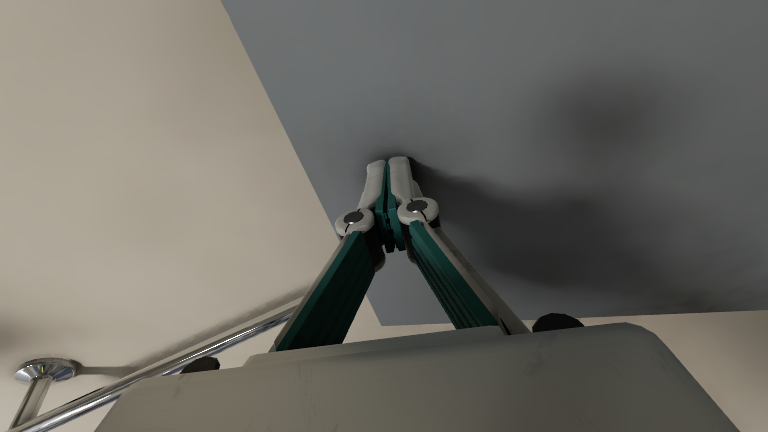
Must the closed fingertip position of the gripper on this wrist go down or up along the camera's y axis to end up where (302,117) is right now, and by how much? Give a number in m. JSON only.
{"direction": "up", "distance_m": 0.038}

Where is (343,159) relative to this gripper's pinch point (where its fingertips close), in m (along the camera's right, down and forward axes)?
(-0.028, -0.018, 0.010)

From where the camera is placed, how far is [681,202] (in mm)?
189

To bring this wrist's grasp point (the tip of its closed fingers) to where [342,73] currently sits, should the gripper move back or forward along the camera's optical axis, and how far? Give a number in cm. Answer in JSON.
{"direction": "back", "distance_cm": 2.6}

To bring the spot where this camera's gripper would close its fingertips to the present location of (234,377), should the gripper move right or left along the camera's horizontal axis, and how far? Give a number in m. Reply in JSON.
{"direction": "left", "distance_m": 0.031}

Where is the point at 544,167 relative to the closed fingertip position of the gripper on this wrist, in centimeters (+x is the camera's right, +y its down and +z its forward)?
(9.0, -1.3, 0.5)

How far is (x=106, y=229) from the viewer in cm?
27.1

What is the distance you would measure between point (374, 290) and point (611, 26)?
24.1cm

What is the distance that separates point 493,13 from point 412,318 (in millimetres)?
274

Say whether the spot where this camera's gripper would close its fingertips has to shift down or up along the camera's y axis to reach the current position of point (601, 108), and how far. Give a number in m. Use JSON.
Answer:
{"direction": "up", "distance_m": 0.038}

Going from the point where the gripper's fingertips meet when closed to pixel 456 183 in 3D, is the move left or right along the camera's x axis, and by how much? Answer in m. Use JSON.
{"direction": "right", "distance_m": 0.041}

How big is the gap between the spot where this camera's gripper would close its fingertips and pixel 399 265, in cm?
10.1

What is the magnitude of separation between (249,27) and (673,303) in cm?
38.1

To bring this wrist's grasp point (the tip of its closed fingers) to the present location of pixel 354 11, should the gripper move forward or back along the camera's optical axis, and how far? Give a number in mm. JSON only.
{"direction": "back", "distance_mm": 44}

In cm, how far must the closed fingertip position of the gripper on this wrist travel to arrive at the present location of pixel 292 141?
6.3

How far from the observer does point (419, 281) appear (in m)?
0.269

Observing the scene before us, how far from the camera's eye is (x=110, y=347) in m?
0.353

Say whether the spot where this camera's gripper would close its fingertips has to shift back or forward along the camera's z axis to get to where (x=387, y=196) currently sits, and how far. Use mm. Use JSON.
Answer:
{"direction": "back", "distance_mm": 28}

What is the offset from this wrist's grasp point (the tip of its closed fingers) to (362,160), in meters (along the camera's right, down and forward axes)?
(-0.017, -0.018, 0.009)

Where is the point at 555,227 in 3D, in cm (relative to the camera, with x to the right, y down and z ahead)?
(12.0, 0.8, 21.1)
